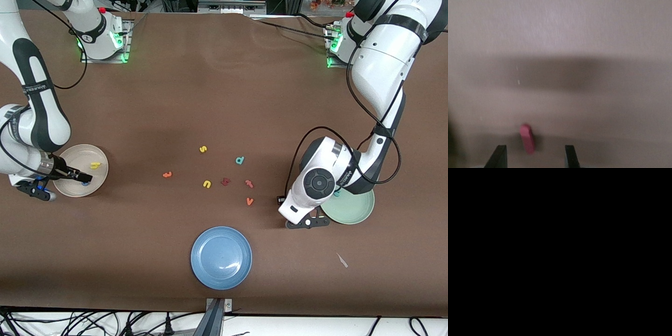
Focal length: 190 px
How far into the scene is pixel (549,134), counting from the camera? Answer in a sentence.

The depth is 7.2 inches.

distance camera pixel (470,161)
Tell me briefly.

Roughly 7.4 inches from the viewpoint.

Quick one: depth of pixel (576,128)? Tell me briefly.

Roughly 7.2 inches from the viewpoint.

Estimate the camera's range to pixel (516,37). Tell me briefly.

Roughly 6.5 inches.

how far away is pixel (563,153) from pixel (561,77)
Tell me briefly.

2.9 inches

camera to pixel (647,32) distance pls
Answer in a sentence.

Pixel (647,32) sits about 6.5 inches away.

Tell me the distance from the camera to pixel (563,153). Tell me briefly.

About 7.4 inches from the camera.

